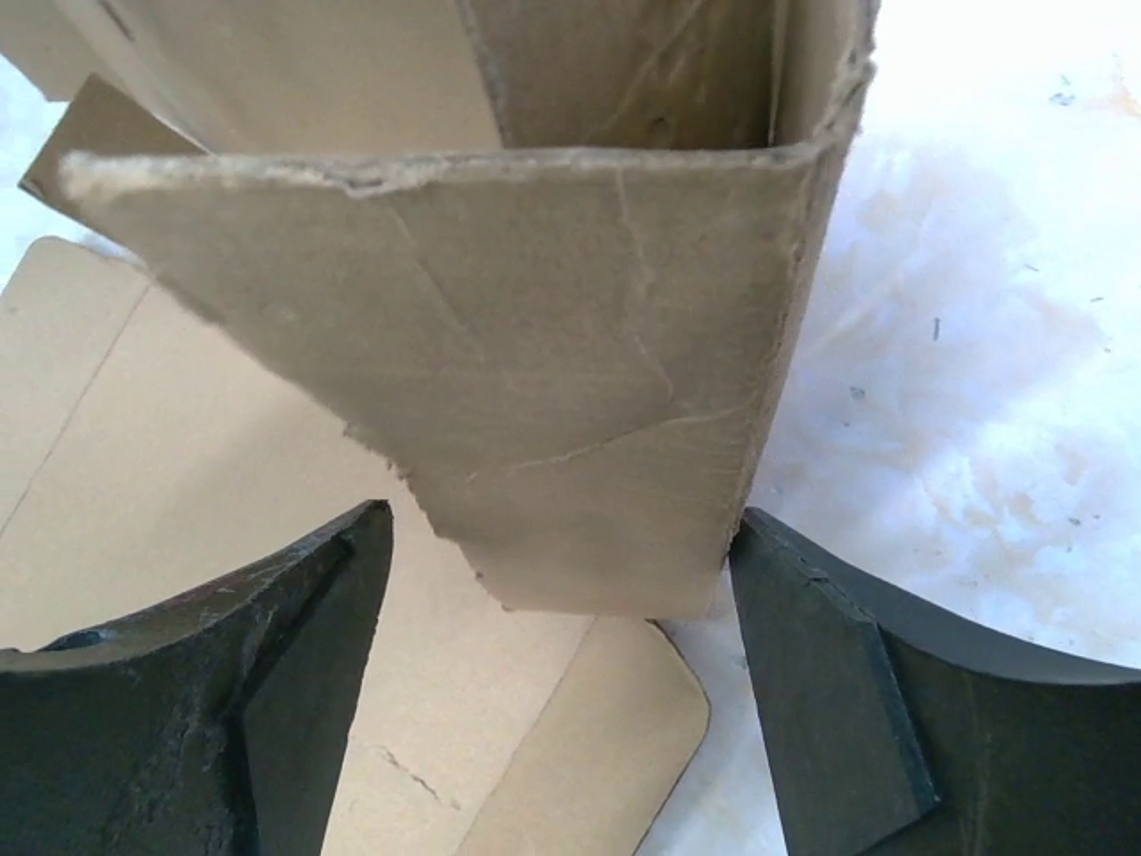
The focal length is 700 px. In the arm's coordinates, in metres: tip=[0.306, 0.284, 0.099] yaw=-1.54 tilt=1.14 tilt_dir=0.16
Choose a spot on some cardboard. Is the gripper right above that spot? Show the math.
Cardboard: at (184, 464)
Where the gripper would land: (552, 528)
Error right in the picture ≈ -0.186 m
Error up in the picture ≈ 0.041 m
Picture right, in the arm's axes = (cos(yaw), sin(yaw)) = (cos(-1.54), sin(-1.54)) = (0.031, -1.000)
Picture up, in the arm's axes = (-sin(yaw), cos(yaw)) = (1.000, 0.031)
Move = error right × picture right + error up × picture up = -0.186 × (0.031, -1.000) + 0.041 × (1.000, 0.031) = (0.035, 0.187) m
Target = tip + move = (0.306, 0.284) + (0.035, 0.187) = (0.341, 0.471) m
Length of the move = √(0.035² + 0.187²) = 0.190 m
Lined up (within 0.02 m)? 0.190 ≥ 0.02, so no
